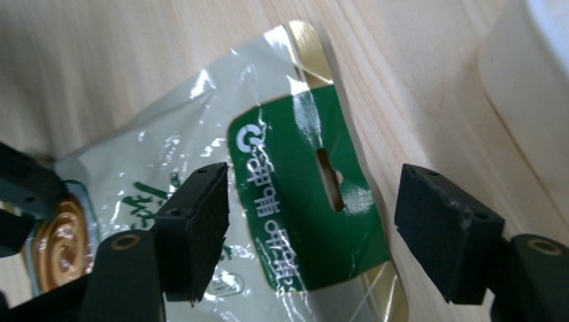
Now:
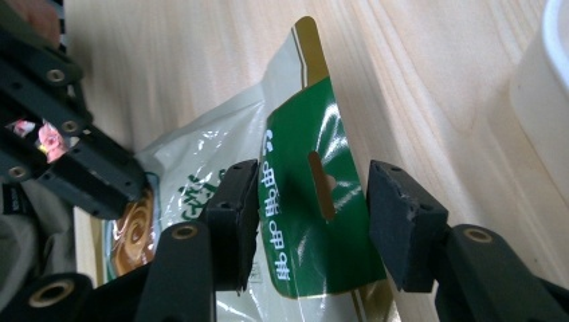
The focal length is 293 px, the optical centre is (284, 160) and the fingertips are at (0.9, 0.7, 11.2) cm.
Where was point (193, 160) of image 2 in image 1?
[133, 164]
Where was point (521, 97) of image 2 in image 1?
[493, 71]
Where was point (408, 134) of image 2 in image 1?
[375, 118]
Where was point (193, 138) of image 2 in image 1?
[130, 139]
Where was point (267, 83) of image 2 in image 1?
[224, 72]
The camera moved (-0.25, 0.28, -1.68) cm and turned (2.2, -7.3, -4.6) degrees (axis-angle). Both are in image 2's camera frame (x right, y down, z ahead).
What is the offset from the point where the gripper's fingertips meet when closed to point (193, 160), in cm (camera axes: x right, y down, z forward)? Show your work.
In image 1: (133, 164)
Lens distortion: small
Without the rotation = (133, 164) rotated by (-2.2, 7.3, 4.6) degrees = (177, 165)
Disparity in x = 177 − 193 = -16 px
Pixels from centre = 177 − 284 = -107 px
Depth = (focal length × move right − pixels from centre × move ahead) ÷ disparity = (293 × (-0.25) − (-107) × (-1.68)) ÷ (-16) = (-73.25 − 179.76) ÷ (-16) = -253.01 ÷ (-16) = 15.8 cm
Right of the camera = (x − centre x) × depth ÷ focal length = (193 − 284) × 15.8 ÷ 293 = -4.9 cm
Down from the camera = (y − centre y) × depth ÷ focal length = (160 − 160) × 15.8 ÷ 293 = 0.0 cm
From the fingertips = (right, down, depth) − fingertips = (-4.9, 0.0, 15.8) − (0.9, 0.7, 11.2) = (-5.8, -0.7, 4.6) cm
If I closed now, would that point be between the fingertips? no
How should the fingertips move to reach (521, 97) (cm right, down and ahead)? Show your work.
In image 1: (493, 71)
Lens distortion: small
Without the rotation = (493, 71) rotated by (-2.2, 7.3, 4.6) degrees = (560, 94)
Disparity in x = 560 − 521 = 39 px
Pixels from centre = 560 − 284 = 276 px
Depth = (focal length × move right − pixels from centre × move ahead) ÷ disparity = (293 × (-0.25) − 276 × (-1.68)) ÷ 39 = (-73.25 − (-463.68)) ÷ 39 = 390.43 ÷ 39 = 10.0 cm
Right of the camera = (x − centre x) × depth ÷ focal length = (521 − 284) × 10.0 ÷ 293 = 8.1 cm
Down from the camera = (y − centre y) × depth ÷ focal length = (97 − 160) × 10.0 ÷ 293 = -2.2 cm
From the fingertips = (right, down, depth) − fingertips = (8.1, -2.2, 10.0) − (0.9, 0.7, 11.2) = (7.2, -2.9, -1.2) cm
If I closed now, would that point be between the fingertips? no
